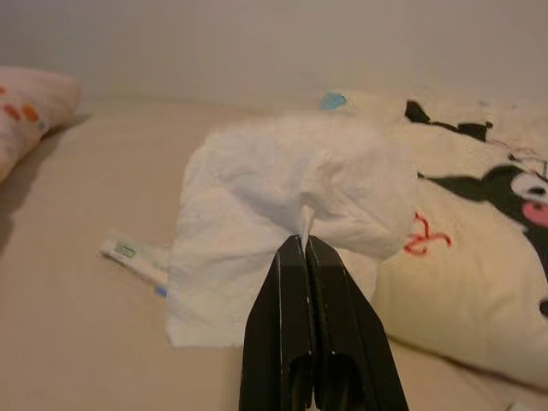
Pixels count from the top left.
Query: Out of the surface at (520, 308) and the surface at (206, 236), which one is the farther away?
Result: The surface at (520, 308).
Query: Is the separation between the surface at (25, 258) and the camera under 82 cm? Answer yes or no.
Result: Yes.
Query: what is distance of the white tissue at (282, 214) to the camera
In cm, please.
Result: 12.7 cm.
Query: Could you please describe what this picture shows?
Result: A dark gripper is positioned at a thin white cloth or tissue above a pale surface, with a small white packet-like item and cushions with printed designs nearby.
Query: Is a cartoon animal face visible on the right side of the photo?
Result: Yes, it is.
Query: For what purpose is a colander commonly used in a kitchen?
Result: A colander is commonly used to drain water from foods such as pasta or washed vegetables.
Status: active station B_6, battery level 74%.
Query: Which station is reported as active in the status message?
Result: The active station is B_6.
